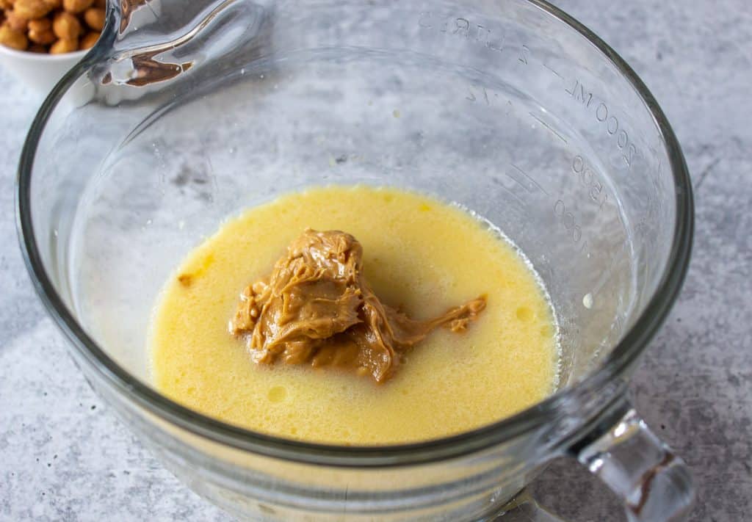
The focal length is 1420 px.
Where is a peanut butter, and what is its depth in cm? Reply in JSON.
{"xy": [332, 312], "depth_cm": 44.9}
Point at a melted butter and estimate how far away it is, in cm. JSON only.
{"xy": [404, 279], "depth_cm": 49.0}
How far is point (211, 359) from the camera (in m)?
0.464
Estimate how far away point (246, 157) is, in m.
0.517
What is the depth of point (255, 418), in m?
0.446
